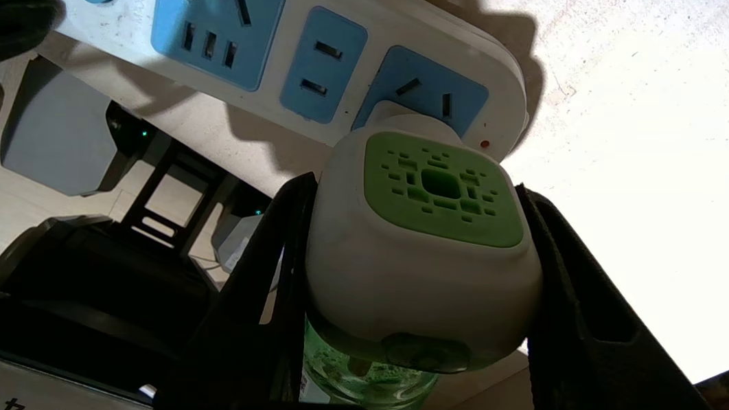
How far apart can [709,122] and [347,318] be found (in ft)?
0.621

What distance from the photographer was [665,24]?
162 mm

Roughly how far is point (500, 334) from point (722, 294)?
24.2 centimetres

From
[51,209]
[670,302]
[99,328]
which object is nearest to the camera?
[670,302]

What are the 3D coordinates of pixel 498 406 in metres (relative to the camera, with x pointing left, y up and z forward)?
(-0.556, -0.837, 1.799)

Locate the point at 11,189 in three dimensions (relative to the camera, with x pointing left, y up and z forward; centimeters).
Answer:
(98.5, 4.1, 124.9)

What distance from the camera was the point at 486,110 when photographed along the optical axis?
0.490 feet

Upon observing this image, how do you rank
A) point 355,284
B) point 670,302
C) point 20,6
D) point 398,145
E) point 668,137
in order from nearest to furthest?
point 355,284, point 398,145, point 20,6, point 668,137, point 670,302

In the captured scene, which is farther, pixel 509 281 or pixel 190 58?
pixel 190 58

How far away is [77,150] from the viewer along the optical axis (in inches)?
31.97

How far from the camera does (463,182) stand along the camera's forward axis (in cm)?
9.9

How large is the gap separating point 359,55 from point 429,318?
3.67 inches

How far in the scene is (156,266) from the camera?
42.9cm

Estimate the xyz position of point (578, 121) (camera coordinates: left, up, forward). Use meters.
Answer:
(-0.092, 0.036, 0.187)

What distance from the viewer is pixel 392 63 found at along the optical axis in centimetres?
14.3

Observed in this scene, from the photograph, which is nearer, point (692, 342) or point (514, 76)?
point (514, 76)

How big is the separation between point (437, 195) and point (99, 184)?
0.926 m

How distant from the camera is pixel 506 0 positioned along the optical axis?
0.160 m

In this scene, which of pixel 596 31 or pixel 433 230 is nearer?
pixel 433 230

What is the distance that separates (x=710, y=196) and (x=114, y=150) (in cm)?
86.5

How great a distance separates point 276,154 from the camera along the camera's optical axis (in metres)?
0.202

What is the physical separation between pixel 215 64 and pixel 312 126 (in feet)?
0.124

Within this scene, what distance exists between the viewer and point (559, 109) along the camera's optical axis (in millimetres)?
184
